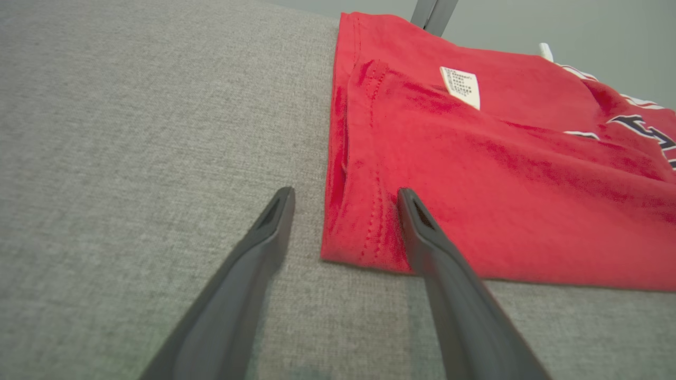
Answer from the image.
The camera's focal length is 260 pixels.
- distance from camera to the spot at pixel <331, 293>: 86 mm.
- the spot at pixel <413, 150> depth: 126 mm.
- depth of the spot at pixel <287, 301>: 82 mm.
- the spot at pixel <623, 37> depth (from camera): 504 mm.
